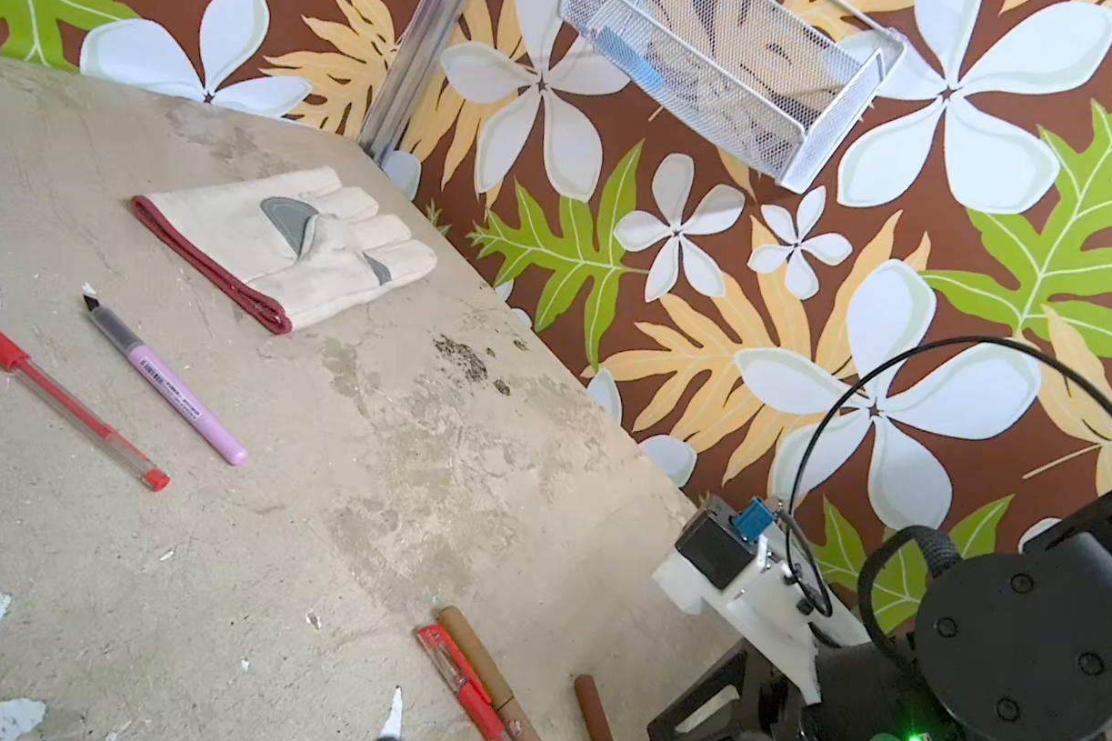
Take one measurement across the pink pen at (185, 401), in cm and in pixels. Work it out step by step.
Actual span ≈ 12.4 cm
Edge pixels: (84, 298), (245, 462)
Apparent span = √((245 - 84)² + (462 - 298)²) = 230 px
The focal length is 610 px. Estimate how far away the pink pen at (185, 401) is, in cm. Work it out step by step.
Depth = focal length × actual span / apparent span = 610 × 12.4 / 230 = 32.9 cm
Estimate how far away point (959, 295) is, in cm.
57.5
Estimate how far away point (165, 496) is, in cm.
29.5
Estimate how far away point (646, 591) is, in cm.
49.8
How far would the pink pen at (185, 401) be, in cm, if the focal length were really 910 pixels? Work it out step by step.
Depth = focal length × actual span / apparent span = 910 × 12.4 / 230 = 49.1 cm
